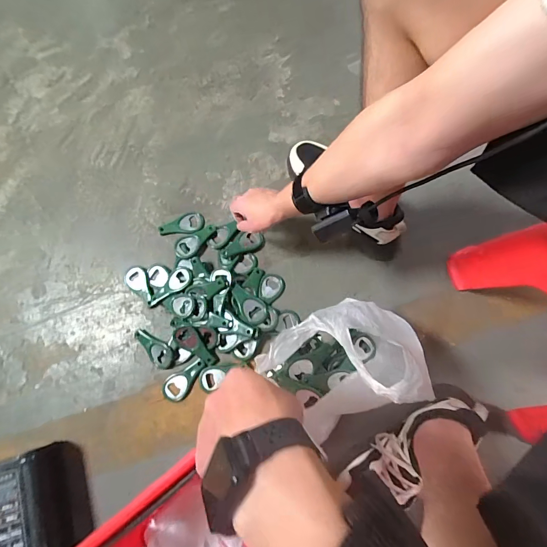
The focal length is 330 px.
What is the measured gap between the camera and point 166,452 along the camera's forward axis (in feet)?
1.952

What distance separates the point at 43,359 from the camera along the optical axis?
0.644 metres

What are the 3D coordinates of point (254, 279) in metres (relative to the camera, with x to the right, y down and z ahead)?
(-0.037, 0.012, 0.657)

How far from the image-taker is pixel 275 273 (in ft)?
2.229

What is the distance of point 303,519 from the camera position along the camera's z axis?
0.161 metres

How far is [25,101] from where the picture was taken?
0.800 meters

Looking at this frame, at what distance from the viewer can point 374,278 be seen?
665 mm

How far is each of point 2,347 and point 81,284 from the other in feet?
0.614

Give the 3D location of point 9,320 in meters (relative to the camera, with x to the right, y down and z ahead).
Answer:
(-0.521, 0.093, 0.659)

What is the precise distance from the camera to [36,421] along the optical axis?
24.12 inches

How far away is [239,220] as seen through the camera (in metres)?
0.623

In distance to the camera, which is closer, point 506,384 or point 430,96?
point 430,96

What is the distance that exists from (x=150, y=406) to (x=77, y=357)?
17.6cm

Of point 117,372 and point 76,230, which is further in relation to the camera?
point 76,230

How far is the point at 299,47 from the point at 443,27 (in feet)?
2.199

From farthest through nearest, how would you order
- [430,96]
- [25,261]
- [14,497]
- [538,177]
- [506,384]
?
[25,261]
[506,384]
[14,497]
[538,177]
[430,96]

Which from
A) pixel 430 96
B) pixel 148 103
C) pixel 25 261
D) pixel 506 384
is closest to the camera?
pixel 430 96

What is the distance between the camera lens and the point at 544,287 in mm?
467

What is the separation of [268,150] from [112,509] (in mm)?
737

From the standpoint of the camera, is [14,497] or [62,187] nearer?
[14,497]

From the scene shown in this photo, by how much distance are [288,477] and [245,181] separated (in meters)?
0.636

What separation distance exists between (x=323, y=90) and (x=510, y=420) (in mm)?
776

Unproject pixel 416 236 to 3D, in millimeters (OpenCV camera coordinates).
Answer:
(307, -79, 718)
